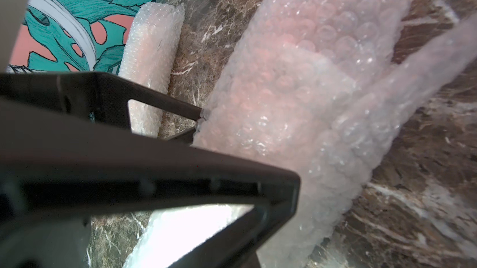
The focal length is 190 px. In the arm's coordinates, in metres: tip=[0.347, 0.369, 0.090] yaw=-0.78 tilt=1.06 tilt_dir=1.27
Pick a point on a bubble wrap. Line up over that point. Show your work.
Bubble wrap: at (155, 31)
Spot straight below the gripper: (291, 235)
Offset right in the picture: about -0.158 m
Offset up in the picture: about 0.258 m
Picture right, in the arm's axes = (cos(yaw), sin(yaw)) = (cos(-0.78), sin(-0.78)) = (0.711, -0.703)
Picture up, in the arm's axes = (-sin(yaw), cos(yaw)) = (0.703, 0.711)
Move = offset right * picture right + offset up * picture up = -0.158 * (0.711, -0.703) + 0.258 * (0.703, 0.711) = (0.069, 0.295) m
New position = tip + move = (0.347, 0.369) + (0.069, 0.295) = (0.416, 0.664) m
Distance to move = sqrt(0.069^2 + 0.295^2) = 0.303 m
Lined up to begin with (within 0.02 m)? 0.303 >= 0.02, so no
